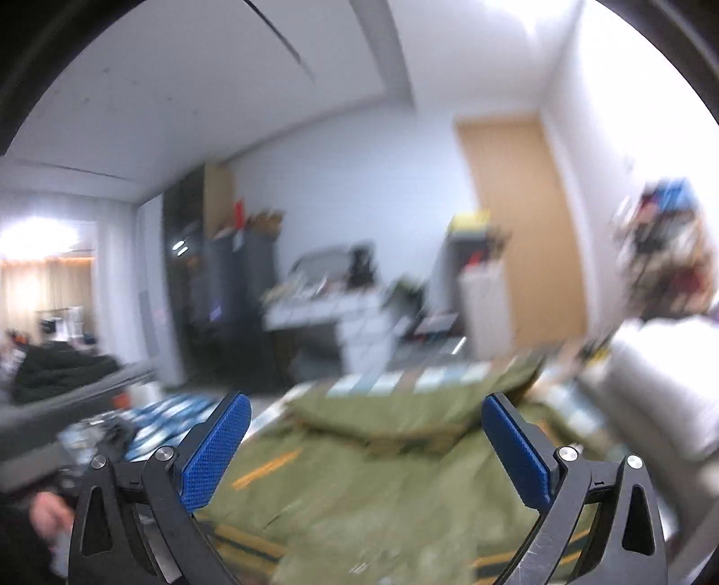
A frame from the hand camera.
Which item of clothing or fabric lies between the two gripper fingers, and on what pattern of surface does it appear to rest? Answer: A green garment on a checkered surface
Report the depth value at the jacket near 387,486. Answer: 28 cm
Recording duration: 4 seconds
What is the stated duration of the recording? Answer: 4 seconds
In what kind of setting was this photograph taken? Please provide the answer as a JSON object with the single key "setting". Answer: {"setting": "indoor room"}
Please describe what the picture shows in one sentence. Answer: The picture shows a blurry, wide-angle view of a cluttered room, with a green garment bearing yellowish and dark stripes spread out in front of two blue-padded gripper fingers, and furniture and a wooden door in the background.
